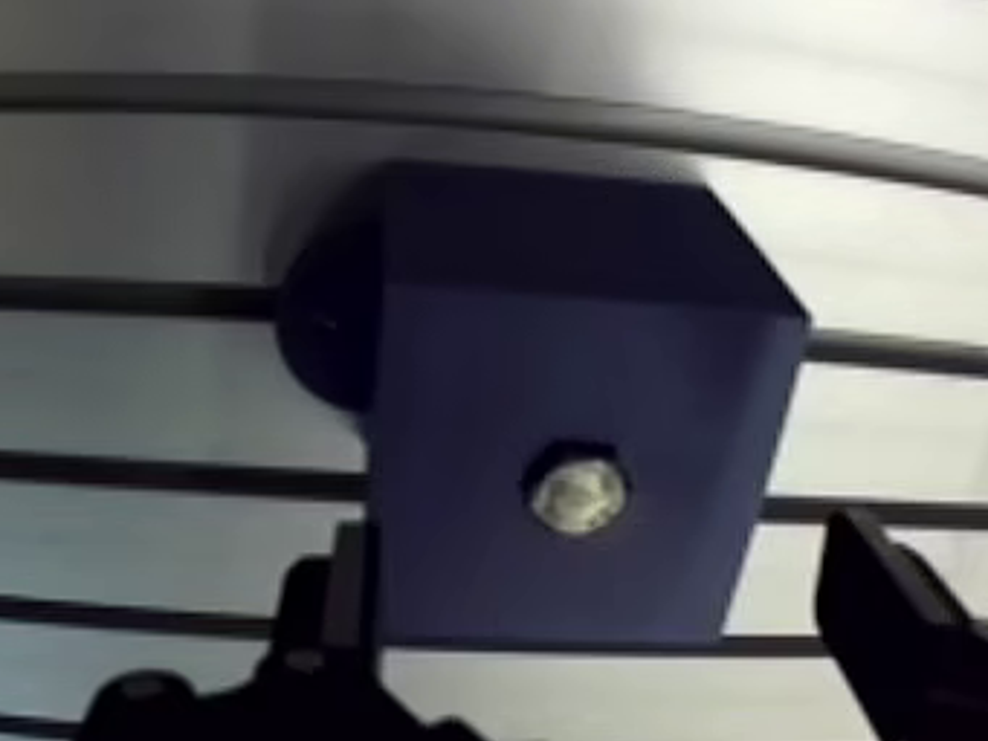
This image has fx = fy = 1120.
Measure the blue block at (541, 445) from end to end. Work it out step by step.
Real size ≈ 9.8 cm
Opposite edges: (541, 172), (541, 641)
Size in pixels = 641 - 172 = 469 px
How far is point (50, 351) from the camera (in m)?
0.262
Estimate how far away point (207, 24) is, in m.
0.222
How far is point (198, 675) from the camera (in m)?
0.318
